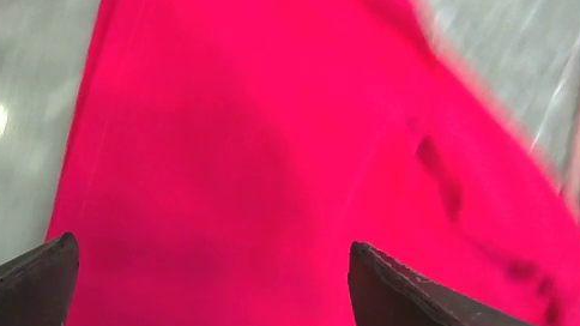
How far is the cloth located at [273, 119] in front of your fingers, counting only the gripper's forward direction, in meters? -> around 0.145m
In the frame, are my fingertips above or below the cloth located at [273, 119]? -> below
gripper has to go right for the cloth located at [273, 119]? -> yes
